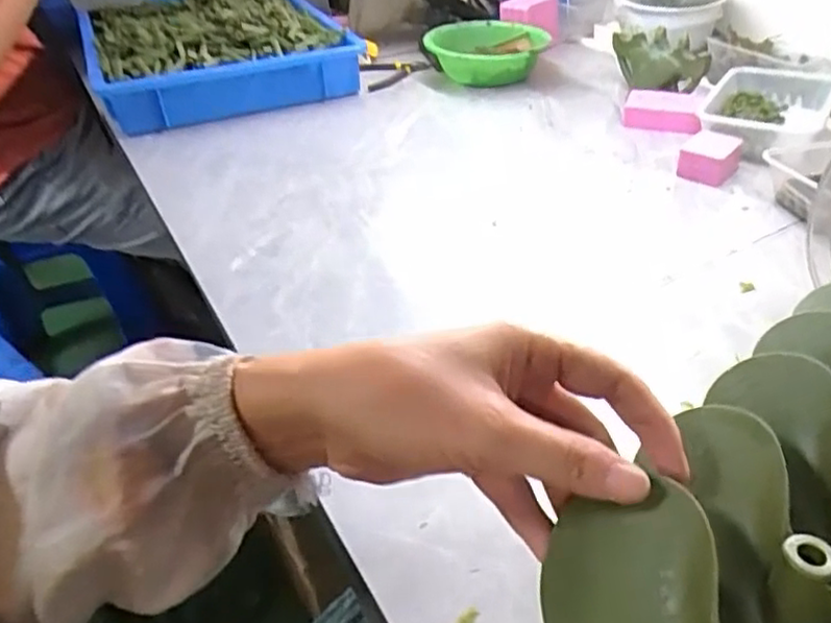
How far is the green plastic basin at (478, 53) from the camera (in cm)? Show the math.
Endpoints: (421, 42), (551, 42)
Actual span ≈ 21.5 cm
Span in pixels = 551 - 421 = 130 px
Focal length ≈ 670 px
Depth = focal length × actual span / span in pixels = 670 × 21.5 / 130 = 110.8 cm
